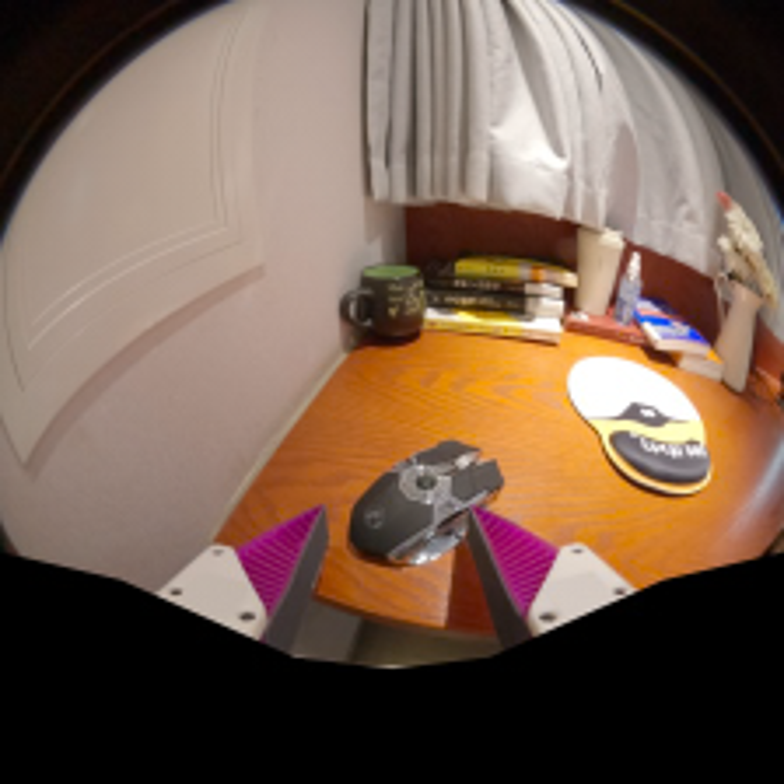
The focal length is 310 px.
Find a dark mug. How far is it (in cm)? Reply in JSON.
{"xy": [386, 299], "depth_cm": 37.9}
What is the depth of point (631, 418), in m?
0.27
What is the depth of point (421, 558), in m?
0.19
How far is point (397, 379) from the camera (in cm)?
36.0
